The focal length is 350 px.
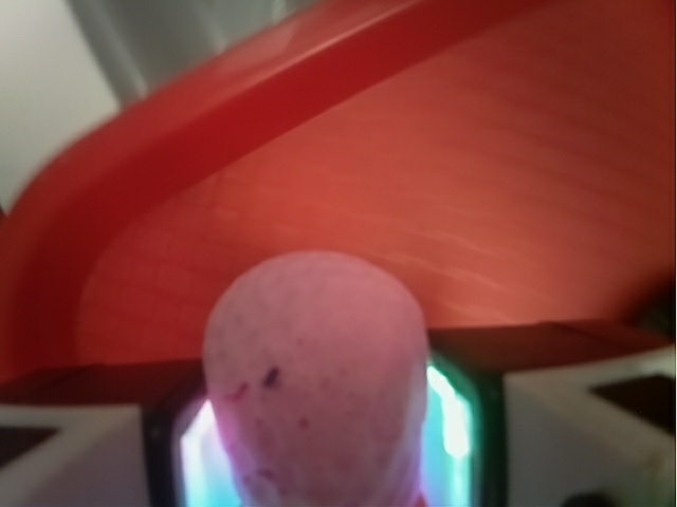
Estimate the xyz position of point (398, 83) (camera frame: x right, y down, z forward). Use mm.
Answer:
(22, -51, 99)

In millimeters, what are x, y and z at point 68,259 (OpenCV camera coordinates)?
(-69, 0, 92)

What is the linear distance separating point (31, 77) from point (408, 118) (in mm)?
119

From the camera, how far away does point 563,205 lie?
103mm

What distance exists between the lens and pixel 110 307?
100 mm

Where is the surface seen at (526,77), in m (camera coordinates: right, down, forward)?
(0.062, -0.055, 0.101)

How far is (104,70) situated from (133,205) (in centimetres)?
4.9

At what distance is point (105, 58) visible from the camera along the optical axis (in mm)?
104

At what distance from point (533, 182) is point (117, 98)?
5.12 inches

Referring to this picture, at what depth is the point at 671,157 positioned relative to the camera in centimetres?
10.3

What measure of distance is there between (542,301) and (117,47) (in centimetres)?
15.4

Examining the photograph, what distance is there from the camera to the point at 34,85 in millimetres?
100

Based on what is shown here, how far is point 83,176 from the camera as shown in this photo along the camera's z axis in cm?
8.2

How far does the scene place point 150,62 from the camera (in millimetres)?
106

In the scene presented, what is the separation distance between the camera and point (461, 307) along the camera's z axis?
0.102m

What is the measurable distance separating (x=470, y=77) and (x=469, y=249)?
0.051 metres

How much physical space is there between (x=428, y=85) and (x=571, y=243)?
65 mm

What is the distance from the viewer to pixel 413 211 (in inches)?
3.98
